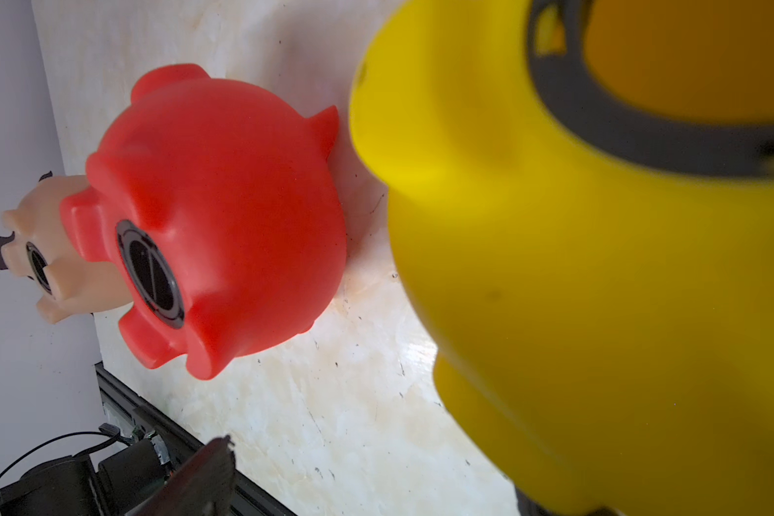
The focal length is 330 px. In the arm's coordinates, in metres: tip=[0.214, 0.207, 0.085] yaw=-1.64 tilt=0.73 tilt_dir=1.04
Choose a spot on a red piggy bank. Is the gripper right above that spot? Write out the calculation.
Red piggy bank: at (207, 206)
Where the gripper would land: (475, 361)
Offset right in the image ≈ -0.058 m
Offset up in the image ≈ 0.065 m
Image right, in the arm's axes = (cos(yaw), sin(yaw)) = (cos(-1.64), sin(-1.64)) = (-0.069, -0.998)
Image up, in the arm's axes = (-sin(yaw), cos(yaw)) = (0.998, -0.069)
Move = offset right · image right + offset up · image up = -0.058 · (-0.069, -0.998) + 0.065 · (0.998, -0.069) = (0.069, 0.053) m
Target = tip + move = (0.214, 0.207) + (0.069, 0.053) = (0.283, 0.260) m
Distance to move = √(0.069² + 0.053²) = 0.087 m
Lined up (within 0.02 m)? 0.087 ≥ 0.02, so no
